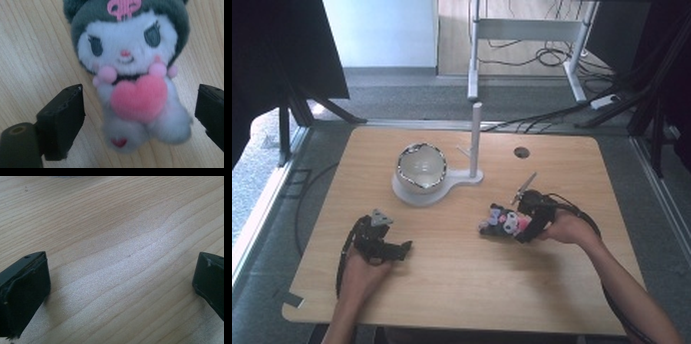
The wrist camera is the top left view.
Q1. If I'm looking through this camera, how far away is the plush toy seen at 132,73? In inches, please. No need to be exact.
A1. roughly 3 in

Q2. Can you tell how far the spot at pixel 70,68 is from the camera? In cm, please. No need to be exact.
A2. roughly 13 cm

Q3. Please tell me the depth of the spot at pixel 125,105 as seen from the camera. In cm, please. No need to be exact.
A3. roughly 7 cm

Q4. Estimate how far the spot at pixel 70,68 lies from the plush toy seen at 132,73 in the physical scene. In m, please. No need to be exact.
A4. roughly 0.08 m

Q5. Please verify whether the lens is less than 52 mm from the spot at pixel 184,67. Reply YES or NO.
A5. NO

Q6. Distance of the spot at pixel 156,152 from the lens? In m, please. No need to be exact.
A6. roughly 0.13 m

